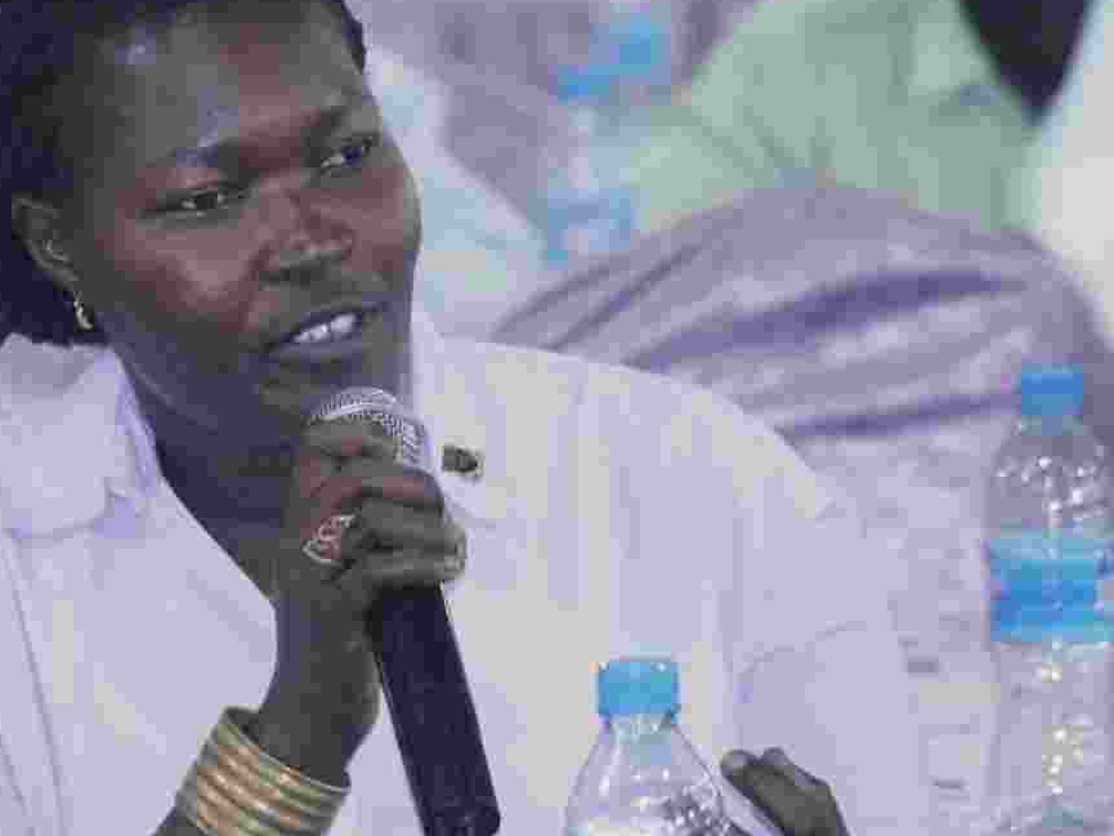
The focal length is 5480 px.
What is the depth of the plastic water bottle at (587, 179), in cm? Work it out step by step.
Edge pixels: (589, 64), (589, 254)
Real span ~ 29.6 cm
Span in the image = 254 - 64 = 190 px
Distance from the camera = focal length * real span / span in the image = 5480 * 29.6 / 190 = 853.7 cm
